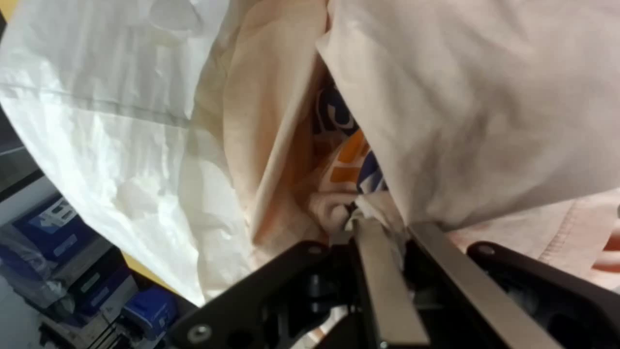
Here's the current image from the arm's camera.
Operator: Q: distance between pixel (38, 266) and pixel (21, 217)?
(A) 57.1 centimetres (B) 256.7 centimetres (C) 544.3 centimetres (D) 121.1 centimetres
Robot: (A)
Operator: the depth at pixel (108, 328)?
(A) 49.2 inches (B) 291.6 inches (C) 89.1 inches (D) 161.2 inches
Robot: (D)
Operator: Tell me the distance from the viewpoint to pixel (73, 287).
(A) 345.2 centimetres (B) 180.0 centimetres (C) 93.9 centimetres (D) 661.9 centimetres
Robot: (A)
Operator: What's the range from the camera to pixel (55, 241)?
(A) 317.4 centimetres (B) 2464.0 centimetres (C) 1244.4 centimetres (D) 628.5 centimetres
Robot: (A)
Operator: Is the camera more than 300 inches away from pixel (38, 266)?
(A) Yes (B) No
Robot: (B)
